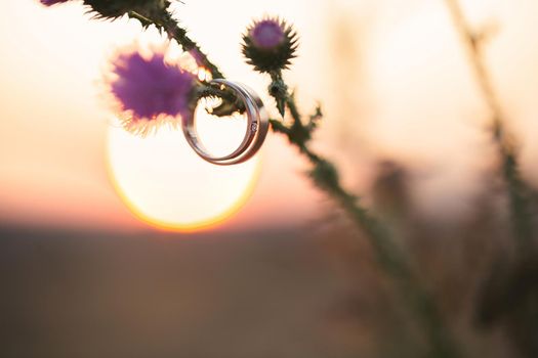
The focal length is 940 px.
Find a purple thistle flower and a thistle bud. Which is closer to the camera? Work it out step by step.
Purple thistle flower: at (151, 89), depth ≈ 22.5 cm
Thistle bud: at (270, 45), depth ≈ 25.2 cm
Comparison: 22.5 < 25.2
Closer: purple thistle flower
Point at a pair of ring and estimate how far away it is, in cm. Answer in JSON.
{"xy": [250, 134], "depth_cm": 23.5}
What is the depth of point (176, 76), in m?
0.225
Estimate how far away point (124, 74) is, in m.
0.229
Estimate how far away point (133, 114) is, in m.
0.230
